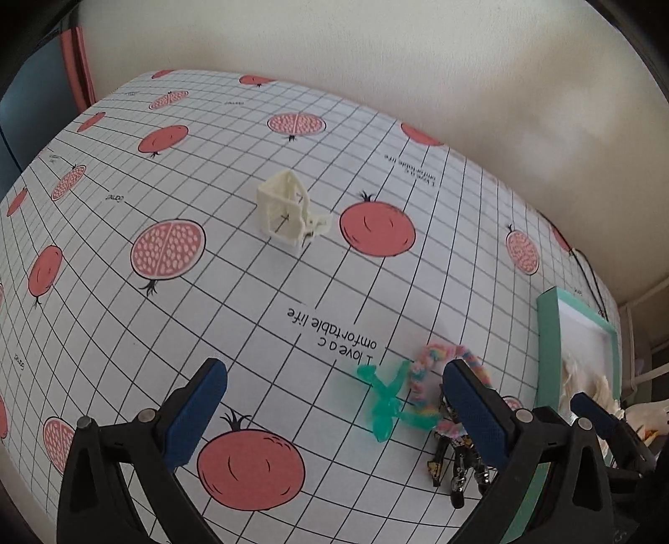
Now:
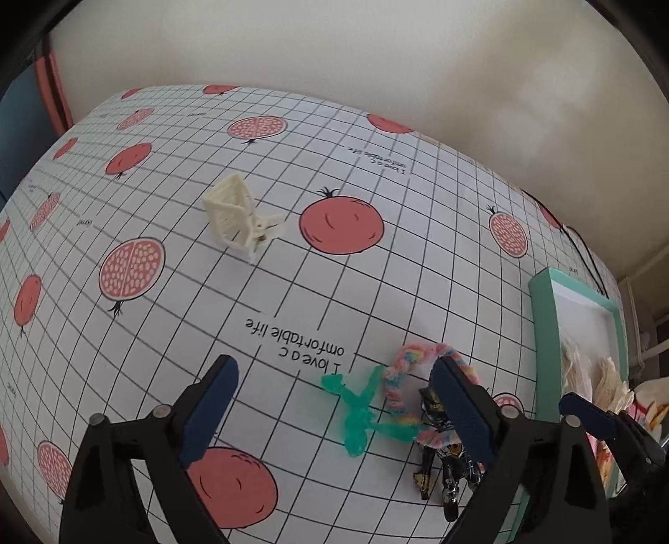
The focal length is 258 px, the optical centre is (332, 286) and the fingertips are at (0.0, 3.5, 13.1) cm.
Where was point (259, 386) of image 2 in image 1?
[296, 373]
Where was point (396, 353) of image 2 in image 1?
[421, 350]
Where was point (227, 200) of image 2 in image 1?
[279, 194]
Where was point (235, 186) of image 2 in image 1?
[287, 182]
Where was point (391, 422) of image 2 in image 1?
[413, 412]
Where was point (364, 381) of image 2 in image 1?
[393, 373]
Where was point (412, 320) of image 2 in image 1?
[435, 322]
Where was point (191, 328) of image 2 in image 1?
[232, 313]
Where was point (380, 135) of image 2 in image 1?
[413, 145]
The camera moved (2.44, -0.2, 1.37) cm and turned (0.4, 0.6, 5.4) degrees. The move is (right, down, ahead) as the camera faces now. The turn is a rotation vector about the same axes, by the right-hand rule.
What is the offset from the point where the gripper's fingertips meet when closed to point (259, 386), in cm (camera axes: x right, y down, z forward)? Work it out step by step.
Match in image 1: (296, 373)
Lens distortion: too large to triangulate
Estimated depth ≈ 13.8 cm
Right of the camera ≈ -4.3 cm
Down from the camera ≈ 5.8 cm
From the fingertips = (right, down, depth) - fingertips = (-4.3, 5.8, 13.8) - (0.0, 3.5, 13.1) = (-4.3, 2.3, 0.7) cm
Would the fingertips close on that exact spot? no
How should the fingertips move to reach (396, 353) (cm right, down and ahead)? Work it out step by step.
Match in image 1: (421, 350)
Lens distortion: too large to triangulate
Estimated depth ≈ 15.9 cm
Right of the camera ≈ 4.1 cm
Down from the camera ≈ 4.3 cm
From the fingertips = (right, down, depth) - fingertips = (4.1, 4.3, 15.9) - (0.0, 3.5, 13.1) = (4.1, 0.8, 2.8) cm
Would the fingertips close on that exact spot? no
